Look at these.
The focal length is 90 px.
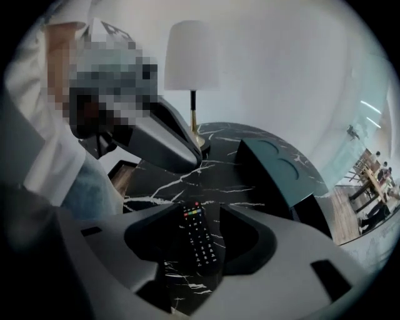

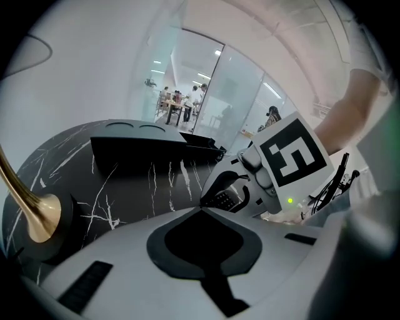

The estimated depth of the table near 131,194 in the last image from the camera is 151 mm.
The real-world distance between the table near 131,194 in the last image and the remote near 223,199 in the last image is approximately 188 mm.
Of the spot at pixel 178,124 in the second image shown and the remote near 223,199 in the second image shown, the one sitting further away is the spot at pixel 178,124 in the second image shown.
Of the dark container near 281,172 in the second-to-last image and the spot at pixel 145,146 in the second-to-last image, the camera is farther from the dark container near 281,172 in the second-to-last image.
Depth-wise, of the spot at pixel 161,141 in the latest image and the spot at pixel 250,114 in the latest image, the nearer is the spot at pixel 161,141 in the latest image.
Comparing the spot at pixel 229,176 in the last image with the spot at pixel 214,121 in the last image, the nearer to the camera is the spot at pixel 229,176 in the last image.
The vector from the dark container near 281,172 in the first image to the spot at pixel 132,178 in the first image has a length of 423 mm.
